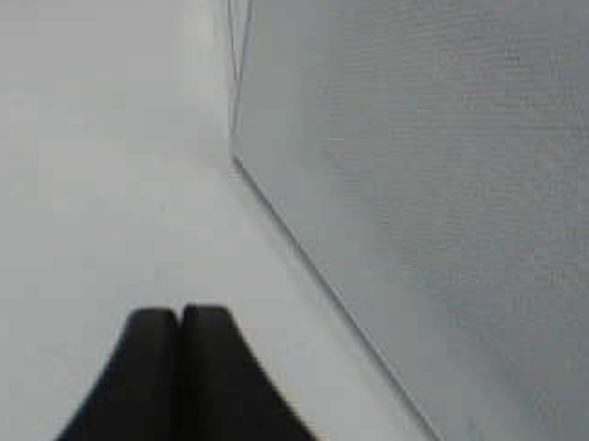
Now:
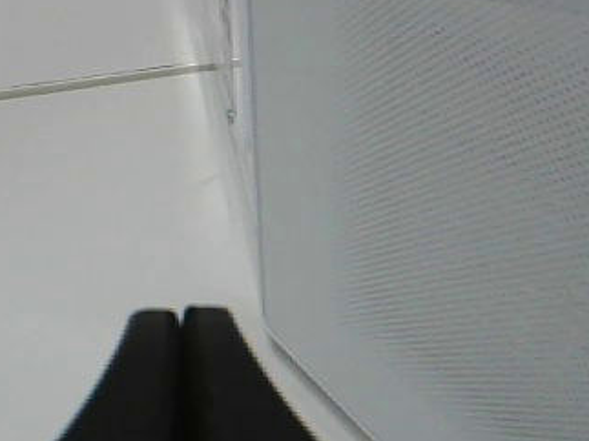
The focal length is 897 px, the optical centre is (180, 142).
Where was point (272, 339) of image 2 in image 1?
[235, 157]
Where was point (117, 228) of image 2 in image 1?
[115, 38]
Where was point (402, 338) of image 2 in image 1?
[343, 176]
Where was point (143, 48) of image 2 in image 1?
out of view
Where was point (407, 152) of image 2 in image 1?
[380, 41]
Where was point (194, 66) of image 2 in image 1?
out of view
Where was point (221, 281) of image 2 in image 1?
[199, 100]
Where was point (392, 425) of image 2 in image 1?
[320, 238]
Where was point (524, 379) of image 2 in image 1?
[427, 223]
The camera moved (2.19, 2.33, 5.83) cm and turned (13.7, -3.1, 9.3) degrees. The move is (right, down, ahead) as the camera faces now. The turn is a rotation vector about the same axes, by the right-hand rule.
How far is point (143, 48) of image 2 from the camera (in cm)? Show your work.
Same point in image 1: out of view, so can't triangulate
Depth ≈ 57.8 cm
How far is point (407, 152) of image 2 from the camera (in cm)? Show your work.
Same point in image 1: (380, 41)
Lens distortion: small
Corrected for the turn = (380, 41) rotated by (-13.7, 3.1, -9.3) degrees = (429, 220)
Shift in y = 220 - 152 = 68 px
Pixels from centre = 220 - 142 = 78 px
Depth = (focal length × move down - pixels from centre × move ahead) / shift = (897 × 2.33 - 78 × 5.83) / 68 = (2090.01 - 454.74) / 68 = 1635.27 / 68 = 24.0 cm
